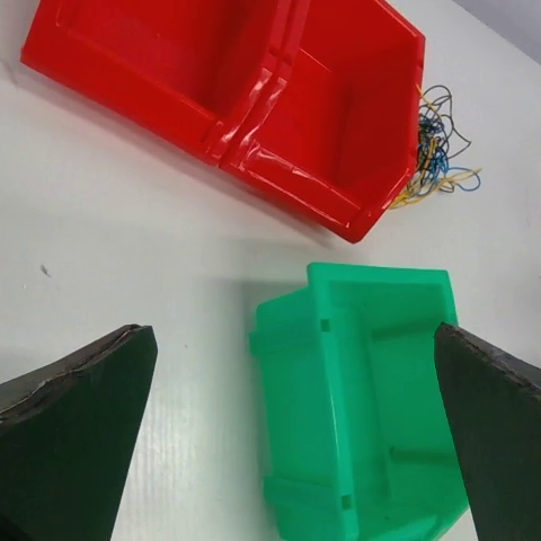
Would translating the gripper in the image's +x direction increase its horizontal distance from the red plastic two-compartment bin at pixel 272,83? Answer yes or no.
yes

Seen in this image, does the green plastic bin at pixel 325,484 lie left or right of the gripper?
right

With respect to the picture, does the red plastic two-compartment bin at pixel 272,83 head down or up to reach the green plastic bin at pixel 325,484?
down

